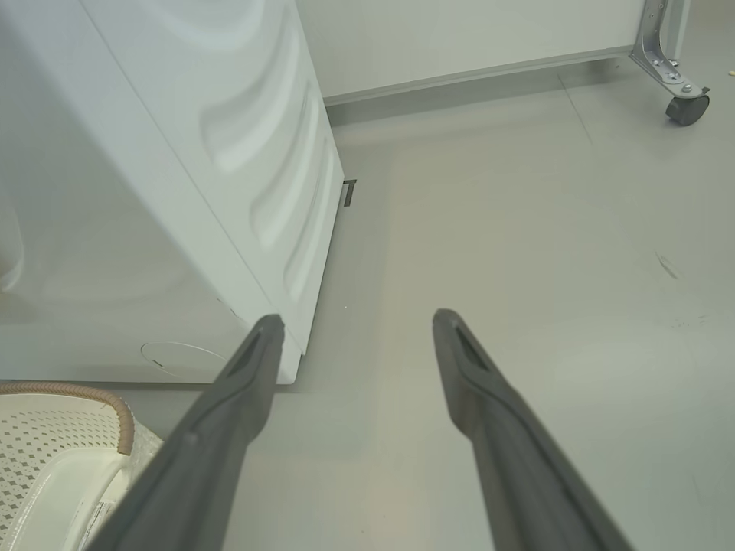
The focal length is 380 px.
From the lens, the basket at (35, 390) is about 15.2 inches away.
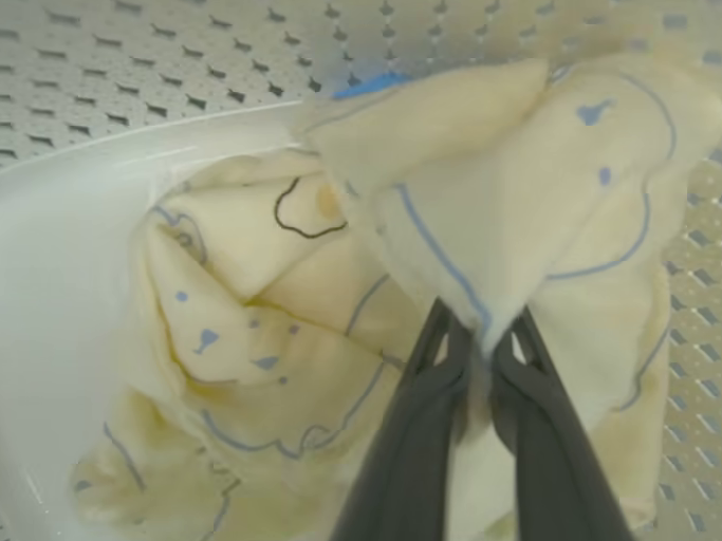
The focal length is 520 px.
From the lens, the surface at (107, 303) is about 9.3 inches away.
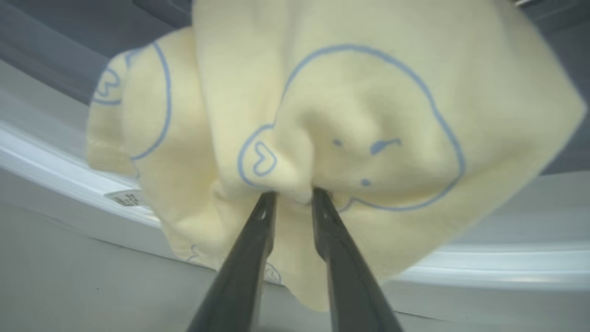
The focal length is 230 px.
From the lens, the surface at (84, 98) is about 3.7 inches away.
